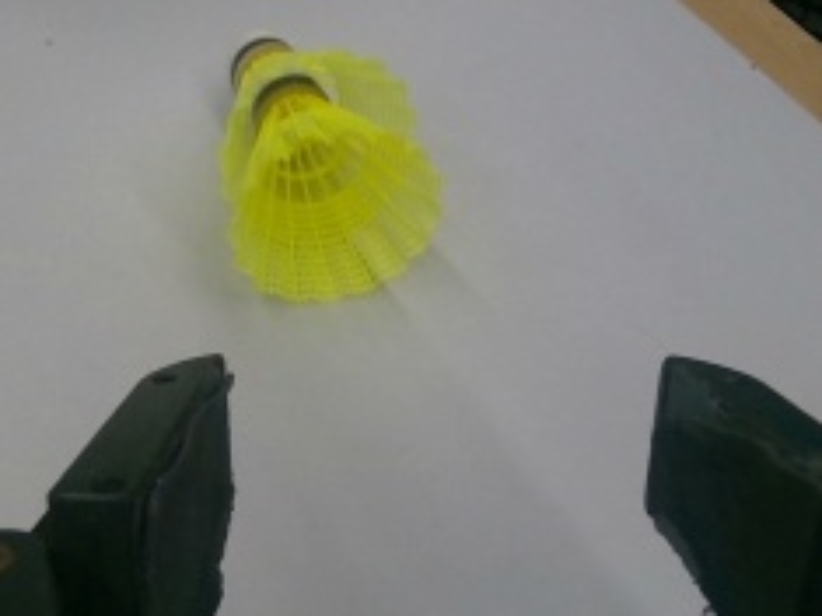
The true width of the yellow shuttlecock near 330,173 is 69 mm.
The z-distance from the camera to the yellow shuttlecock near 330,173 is 249 mm.
